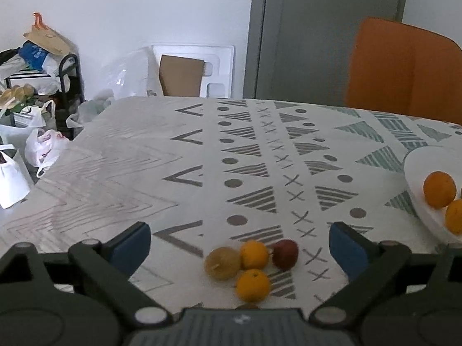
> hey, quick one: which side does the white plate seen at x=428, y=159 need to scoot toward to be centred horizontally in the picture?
Left
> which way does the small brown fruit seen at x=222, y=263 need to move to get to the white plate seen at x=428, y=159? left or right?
Right
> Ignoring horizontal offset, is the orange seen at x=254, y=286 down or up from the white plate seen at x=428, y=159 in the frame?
Down
